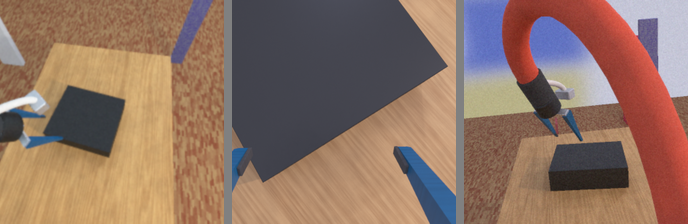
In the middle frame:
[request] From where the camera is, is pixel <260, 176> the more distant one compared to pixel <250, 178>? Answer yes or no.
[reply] No
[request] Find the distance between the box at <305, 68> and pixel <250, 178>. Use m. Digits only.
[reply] 0.159
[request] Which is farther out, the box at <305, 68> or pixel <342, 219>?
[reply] pixel <342, 219>
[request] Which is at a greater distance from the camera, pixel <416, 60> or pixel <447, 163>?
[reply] pixel <447, 163>
